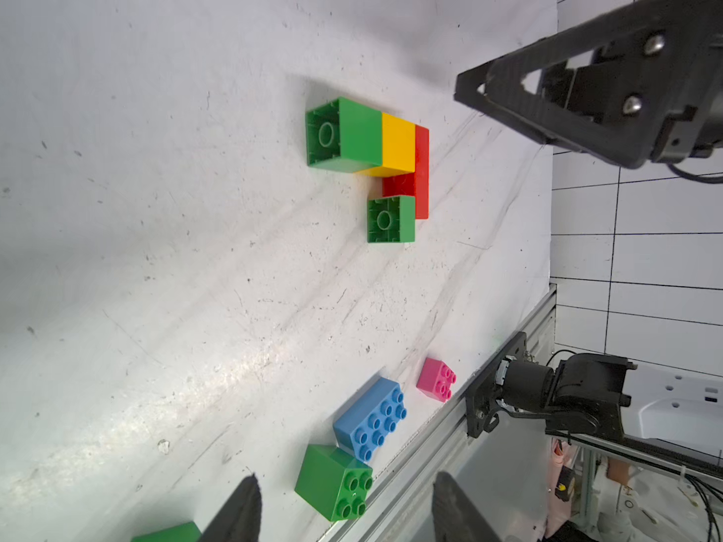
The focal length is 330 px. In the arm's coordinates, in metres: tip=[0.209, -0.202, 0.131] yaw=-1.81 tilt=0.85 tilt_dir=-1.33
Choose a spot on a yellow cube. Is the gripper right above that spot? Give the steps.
Yellow cube: at (398, 129)
Where the gripper would land: (333, 488)
Gap right in the picture ≈ 0.137 m
Gap up in the picture ≈ 0.143 m
Picture right, in the arm's axes = (cos(yaw), sin(yaw)) = (cos(-1.81), sin(-1.81)) = (-0.237, -0.972)
Picture up, in the arm's axes = (-sin(yaw), cos(yaw)) = (0.972, -0.237)
Move = gap right * picture right + gap up * picture up = 0.137 * (-0.237, -0.972) + 0.143 * (0.972, -0.237) = (0.107, -0.167) m
New position = tip + move = (0.209, -0.202) + (0.107, -0.167) = (0.316, -0.369) m
Length of the move = sqrt(0.107^2 + (-0.167)^2) = 0.198 m
Lined up (within 0.02 m)? 0.198 >= 0.02, so no
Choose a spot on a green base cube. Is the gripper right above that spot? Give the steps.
Green base cube: at (391, 213)
Where the gripper would land: (333, 488)
Gap right in the picture ≈ 0.148 m
Gap up in the picture ≈ 0.092 m
Picture right, in the arm's axes = (cos(yaw), sin(yaw)) = (cos(-1.81), sin(-1.81)) = (-0.237, -0.972)
Picture up, in the arm's axes = (-sin(yaw), cos(yaw)) = (0.972, -0.237)
Move = gap right * picture right + gap up * picture up = 0.148 * (-0.237, -0.972) + 0.092 * (0.972, -0.237) = (0.054, -0.166) m
New position = tip + move = (0.209, -0.202) + (0.054, -0.166) = (0.263, -0.368) m
Length of the move = sqrt(0.054^2 + (-0.166)^2) = 0.175 m
Lined up (within 0.02 m)? 0.175 >= 0.02, so no
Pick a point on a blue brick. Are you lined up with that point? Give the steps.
Blue brick: at (371, 417)
Where the gripper would land: (333, 488)
Gap right in the picture ≈ 0.136 m
Gap up in the picture ≈ -0.055 m, after correcting for the viewing angle (in raw pixels, the point is above the landing spot)
Picture right, in the arm's axes = (cos(yaw), sin(yaw)) = (cos(-1.81), sin(-1.81)) = (-0.237, -0.972)
Picture up, in the arm's axes = (-sin(yaw), cos(yaw)) = (0.972, -0.237)
Move = gap right * picture right + gap up * picture up = 0.136 * (-0.237, -0.972) + (-0.055) * (0.972, -0.237) = (-0.086, -0.119) m
New position = tip + move = (0.209, -0.202) + (-0.086, -0.119) = (0.123, -0.321) m
Length of the move = sqrt((-0.086)^2 + (-0.119)^2) = 0.147 m
Lined up (within 0.02 m)? 0.147 >= 0.02, so no
